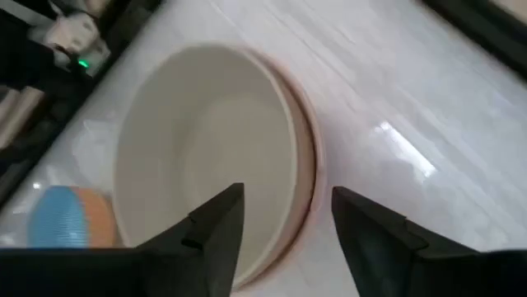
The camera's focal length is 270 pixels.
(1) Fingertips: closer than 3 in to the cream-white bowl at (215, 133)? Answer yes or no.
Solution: No
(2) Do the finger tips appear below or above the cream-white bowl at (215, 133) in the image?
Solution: Below
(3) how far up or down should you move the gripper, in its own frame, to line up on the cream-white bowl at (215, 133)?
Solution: Down by 1.1 in
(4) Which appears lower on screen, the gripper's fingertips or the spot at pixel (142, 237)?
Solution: The spot at pixel (142, 237)
